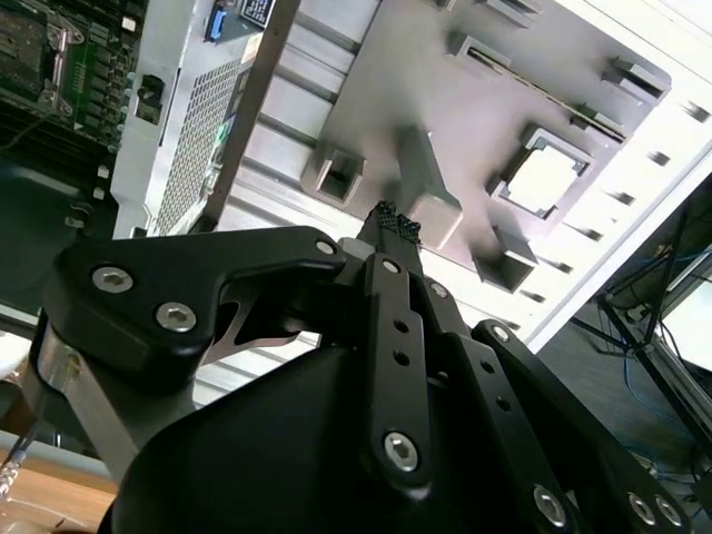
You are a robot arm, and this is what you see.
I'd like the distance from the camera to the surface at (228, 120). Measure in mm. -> ~320 mm
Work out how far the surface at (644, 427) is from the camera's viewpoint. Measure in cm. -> ~174.7 cm
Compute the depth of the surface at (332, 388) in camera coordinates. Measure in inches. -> ~3.1 in
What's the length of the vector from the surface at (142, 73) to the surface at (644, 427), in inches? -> ~84.0 in
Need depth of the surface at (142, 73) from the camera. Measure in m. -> ~0.178 m
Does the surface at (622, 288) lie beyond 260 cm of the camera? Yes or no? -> no
